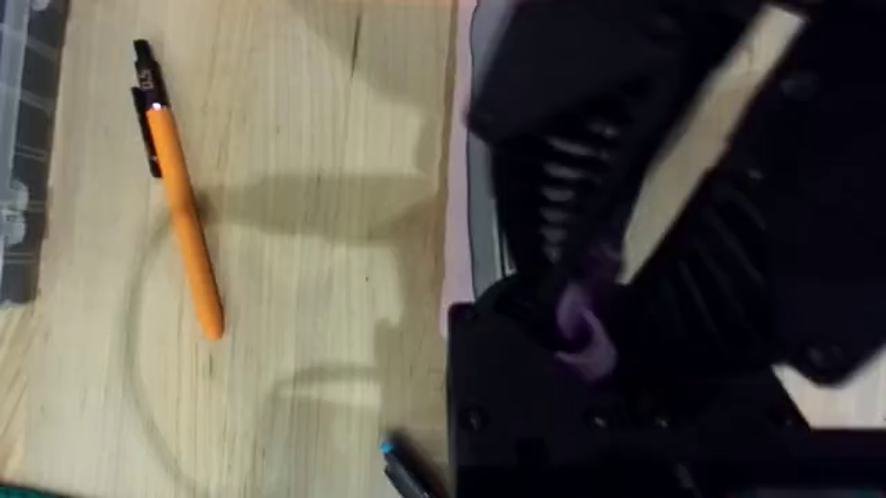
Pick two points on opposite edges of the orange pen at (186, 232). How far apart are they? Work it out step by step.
Actual span ≈ 14.6 cm
Opposite edges: (135, 40), (214, 338)
Span in the image = √((214 − 135)² + (338 − 40)²) = 308 px
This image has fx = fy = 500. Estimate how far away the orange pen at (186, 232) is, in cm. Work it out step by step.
Distance = focal length × actual span ÷ span in the image = 500 × 14.6 ÷ 308 = 23.7 cm
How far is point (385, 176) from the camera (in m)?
0.256
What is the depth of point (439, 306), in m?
0.258
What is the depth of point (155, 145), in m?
0.239
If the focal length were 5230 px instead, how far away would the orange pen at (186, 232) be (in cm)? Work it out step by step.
Distance = focal length × actual span ÷ span in the image = 5230 × 14.6 ÷ 308 = 247.9 cm
